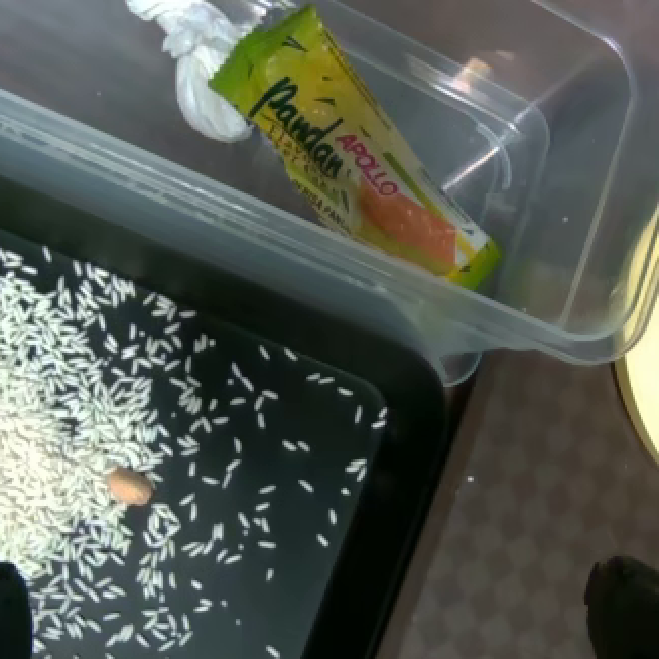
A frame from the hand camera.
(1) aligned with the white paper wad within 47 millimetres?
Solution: no
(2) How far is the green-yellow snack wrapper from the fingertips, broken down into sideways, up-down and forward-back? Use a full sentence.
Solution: Shift 18 millimetres to the right, 29 millimetres up and 192 millimetres forward.
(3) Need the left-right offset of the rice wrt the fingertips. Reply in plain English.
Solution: 89 millimetres to the left to line up with the rice.
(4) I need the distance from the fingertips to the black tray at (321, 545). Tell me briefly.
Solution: Approximately 175 millimetres.
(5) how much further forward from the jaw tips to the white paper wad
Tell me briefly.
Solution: Approx. 209 millimetres.
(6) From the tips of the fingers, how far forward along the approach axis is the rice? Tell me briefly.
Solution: 135 millimetres in the pointing direction.
